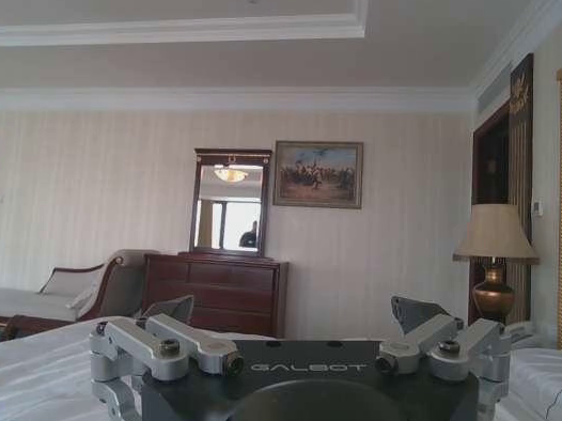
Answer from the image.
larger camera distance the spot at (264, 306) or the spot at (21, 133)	spot at (21, 133)
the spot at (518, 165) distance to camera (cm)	254
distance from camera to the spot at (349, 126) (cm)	375
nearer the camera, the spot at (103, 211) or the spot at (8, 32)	spot at (8, 32)
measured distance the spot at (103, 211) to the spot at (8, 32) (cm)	167
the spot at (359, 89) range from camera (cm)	371
